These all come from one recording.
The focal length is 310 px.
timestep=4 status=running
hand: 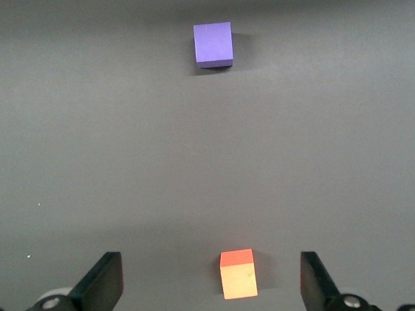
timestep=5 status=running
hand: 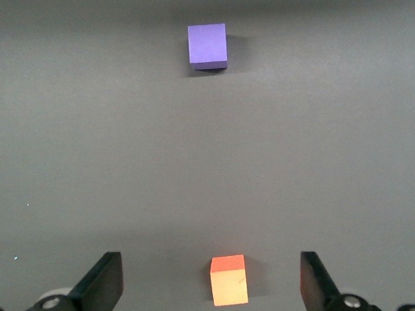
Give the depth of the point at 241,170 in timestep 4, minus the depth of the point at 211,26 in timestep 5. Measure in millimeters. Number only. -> 81
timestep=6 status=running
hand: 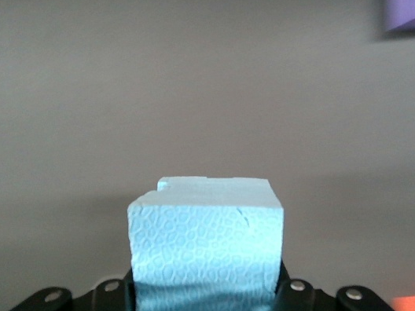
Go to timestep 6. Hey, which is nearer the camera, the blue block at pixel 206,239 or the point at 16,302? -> blue block at pixel 206,239
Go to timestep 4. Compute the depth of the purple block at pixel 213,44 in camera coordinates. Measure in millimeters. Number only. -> 504
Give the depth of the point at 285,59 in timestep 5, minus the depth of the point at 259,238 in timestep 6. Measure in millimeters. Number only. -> 421
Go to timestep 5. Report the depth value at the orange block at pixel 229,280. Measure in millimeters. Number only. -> 530
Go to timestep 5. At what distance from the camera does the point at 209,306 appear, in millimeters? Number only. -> 597
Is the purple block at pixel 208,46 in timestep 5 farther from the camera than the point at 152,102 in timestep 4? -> nope
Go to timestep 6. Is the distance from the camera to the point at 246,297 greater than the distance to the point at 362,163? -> nope
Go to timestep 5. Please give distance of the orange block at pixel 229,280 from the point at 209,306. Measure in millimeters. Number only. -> 109
